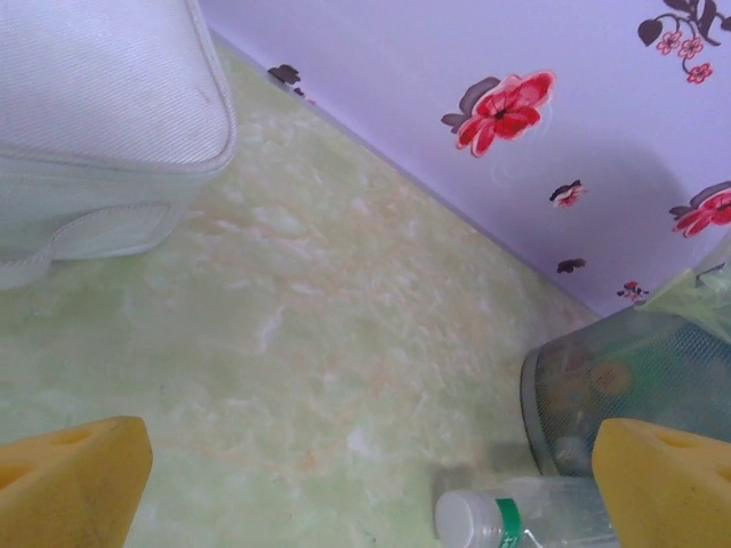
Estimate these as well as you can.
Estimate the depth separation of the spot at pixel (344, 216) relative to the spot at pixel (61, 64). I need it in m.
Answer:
0.225 meters
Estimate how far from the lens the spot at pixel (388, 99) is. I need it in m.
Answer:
0.482 meters
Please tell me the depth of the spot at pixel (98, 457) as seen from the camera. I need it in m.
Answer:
0.077 meters
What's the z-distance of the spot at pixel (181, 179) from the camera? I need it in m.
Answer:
0.203 meters
